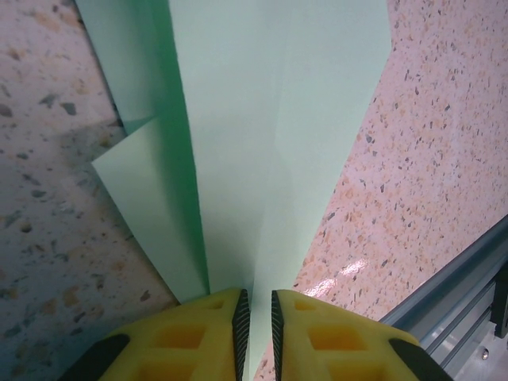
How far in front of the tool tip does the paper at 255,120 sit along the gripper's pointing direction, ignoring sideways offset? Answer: 0.014 meters
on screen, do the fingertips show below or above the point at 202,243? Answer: below
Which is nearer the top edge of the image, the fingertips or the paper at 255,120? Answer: the paper at 255,120
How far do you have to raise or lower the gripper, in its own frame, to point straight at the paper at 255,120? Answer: up 0.052 meters
